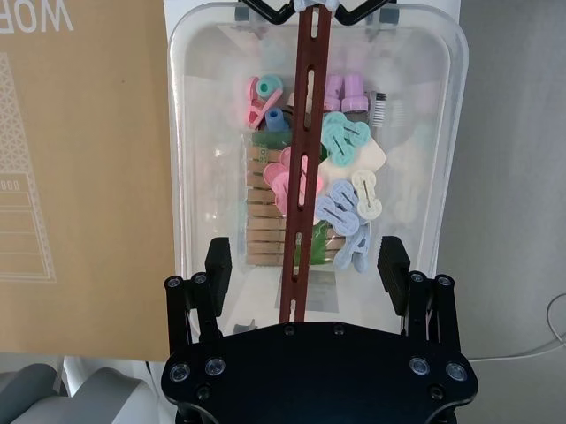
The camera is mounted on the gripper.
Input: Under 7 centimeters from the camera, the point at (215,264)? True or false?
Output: false
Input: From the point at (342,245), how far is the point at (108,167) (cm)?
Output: around 31.9 centimeters
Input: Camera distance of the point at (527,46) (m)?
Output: around 0.808 meters
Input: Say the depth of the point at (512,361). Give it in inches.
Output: around 41.6 inches
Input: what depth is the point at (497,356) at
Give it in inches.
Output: around 42.8 inches
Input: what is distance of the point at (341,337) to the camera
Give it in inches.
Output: around 4.7 inches
